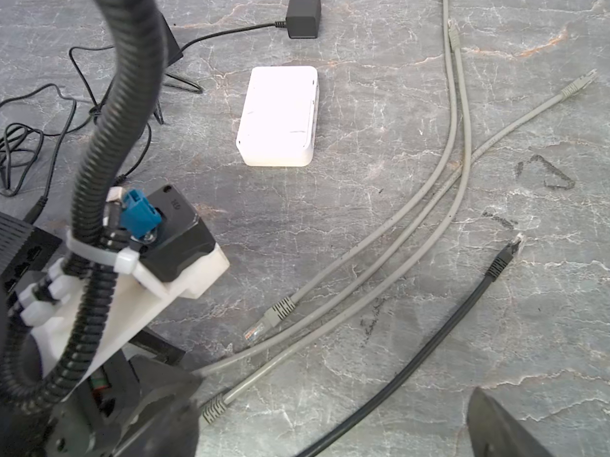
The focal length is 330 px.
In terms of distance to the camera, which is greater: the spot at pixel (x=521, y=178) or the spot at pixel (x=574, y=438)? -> It would be the spot at pixel (x=521, y=178).
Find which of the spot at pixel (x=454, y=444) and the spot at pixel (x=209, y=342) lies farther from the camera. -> the spot at pixel (x=209, y=342)
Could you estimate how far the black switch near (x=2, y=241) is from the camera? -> It's roughly 30.0 cm from the lens.
